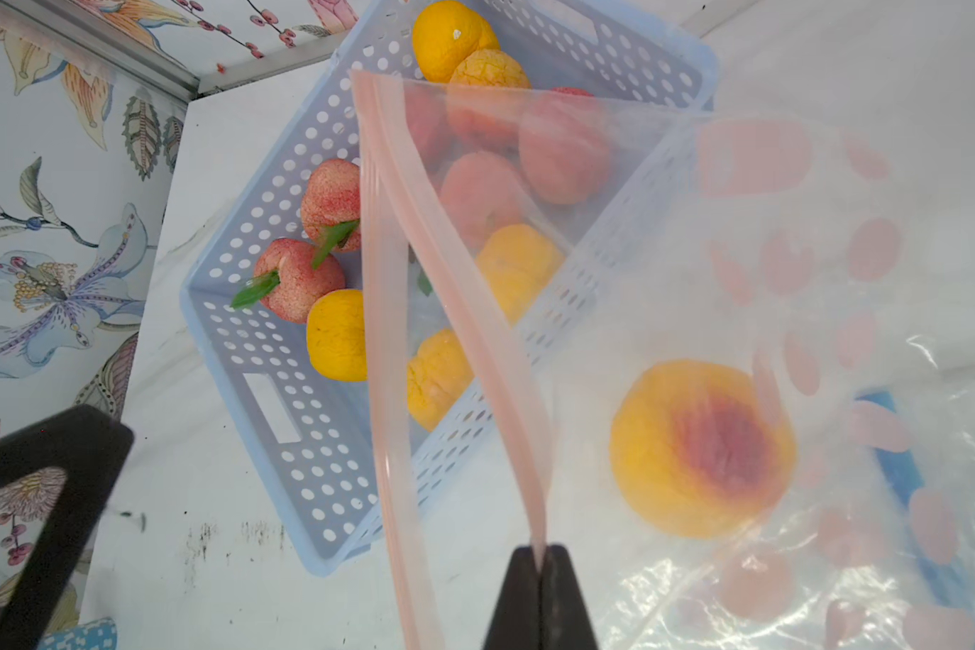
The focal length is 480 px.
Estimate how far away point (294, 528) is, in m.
0.283
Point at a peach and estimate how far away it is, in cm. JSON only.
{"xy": [332, 204], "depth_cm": 35.1}
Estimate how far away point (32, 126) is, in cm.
49.8
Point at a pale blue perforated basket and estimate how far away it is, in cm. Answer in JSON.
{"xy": [582, 42], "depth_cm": 29.7}
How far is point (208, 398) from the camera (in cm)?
46.1
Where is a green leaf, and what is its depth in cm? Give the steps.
Location: (261, 284)
Edge pixels: (230, 305), (278, 274)
Size in pixels = √((278 − 230)² + (305 − 274)²) = 57 px
True size ≈ 4.4 cm
Distance from the camera = focal length × true size / size in pixels = 480 × 4.4 / 57 = 37.1 cm
